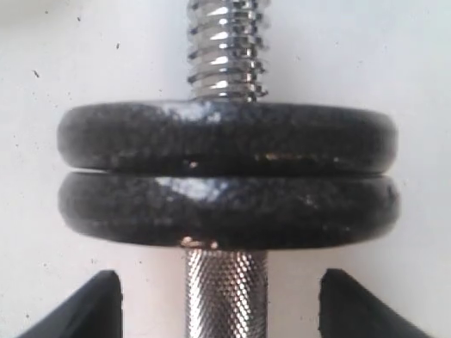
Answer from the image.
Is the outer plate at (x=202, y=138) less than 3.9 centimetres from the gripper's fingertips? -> no
